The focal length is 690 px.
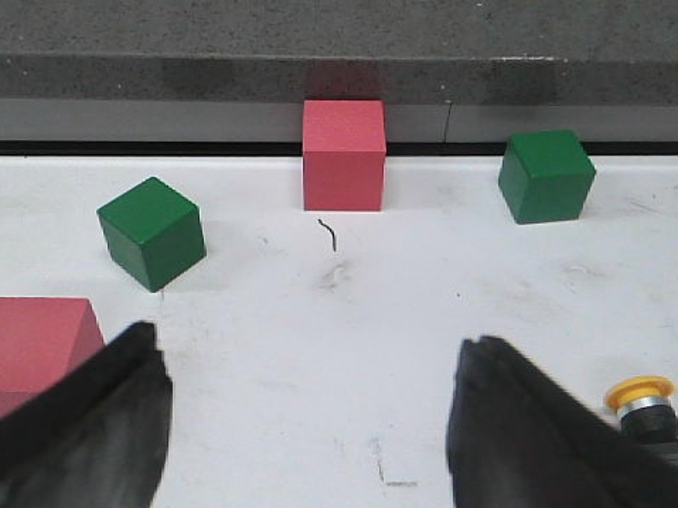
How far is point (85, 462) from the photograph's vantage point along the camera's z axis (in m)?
0.082

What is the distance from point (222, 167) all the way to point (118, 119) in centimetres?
9.2

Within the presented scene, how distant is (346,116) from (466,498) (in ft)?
1.373

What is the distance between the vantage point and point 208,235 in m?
0.508

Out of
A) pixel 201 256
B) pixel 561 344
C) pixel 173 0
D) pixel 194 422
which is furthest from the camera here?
pixel 173 0

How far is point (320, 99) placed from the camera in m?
0.525

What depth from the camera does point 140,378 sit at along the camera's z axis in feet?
0.320

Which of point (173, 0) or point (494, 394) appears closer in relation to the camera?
point (494, 394)

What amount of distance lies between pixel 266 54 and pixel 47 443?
0.458m

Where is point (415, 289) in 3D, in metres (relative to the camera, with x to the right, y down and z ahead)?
(0.052, 0.024, 0.480)

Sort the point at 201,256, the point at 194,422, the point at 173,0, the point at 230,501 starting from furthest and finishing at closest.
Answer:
the point at 173,0 > the point at 201,256 > the point at 194,422 > the point at 230,501

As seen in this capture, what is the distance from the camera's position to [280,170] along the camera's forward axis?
558 millimetres

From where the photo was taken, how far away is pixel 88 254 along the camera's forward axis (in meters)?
0.493

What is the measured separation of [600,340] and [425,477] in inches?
6.04

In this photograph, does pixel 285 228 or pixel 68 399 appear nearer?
pixel 68 399

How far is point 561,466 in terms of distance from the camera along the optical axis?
84 millimetres

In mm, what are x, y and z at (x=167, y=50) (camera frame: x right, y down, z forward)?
(-125, -149, 500)

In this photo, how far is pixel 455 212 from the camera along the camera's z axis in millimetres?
529

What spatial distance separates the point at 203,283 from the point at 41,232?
0.132m

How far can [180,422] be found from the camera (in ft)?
1.336

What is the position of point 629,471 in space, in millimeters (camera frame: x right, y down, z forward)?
(31, 23, 77)

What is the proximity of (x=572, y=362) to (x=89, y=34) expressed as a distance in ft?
1.350

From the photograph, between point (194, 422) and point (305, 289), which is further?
point (305, 289)
